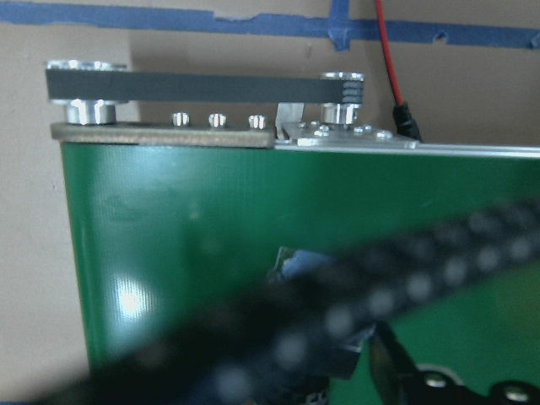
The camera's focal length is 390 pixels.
Q: Depth reading at the point at (68, 327)?
A: 0.243 m B: 0.154 m
A: A: 0.243 m
Q: I'm trying to figure out if the point at (433, 34) or the point at (115, 125) is closer to the camera. Which?
A: the point at (433, 34) B: the point at (115, 125)
A: B: the point at (115, 125)
Q: What is the depth value of the point at (19, 224)?
A: 0.221 m B: 0.349 m
A: A: 0.221 m
Q: Length of the straight line joining the point at (522, 68) and the point at (245, 342)?
A: 0.202 m B: 0.306 m
A: A: 0.202 m
Q: Nearer to camera: the point at (245, 342), or the point at (191, 65)?
A: the point at (191, 65) B: the point at (245, 342)
A: B: the point at (245, 342)
Q: The point at (522, 68) is how far from the camera?
A: 0.301 m B: 0.208 m C: 0.143 m
A: B: 0.208 m
Q: What's the length of the vector from the point at (433, 34) to the point at (19, 224)?
A: 0.247 m B: 0.430 m C: 0.142 m
A: A: 0.247 m
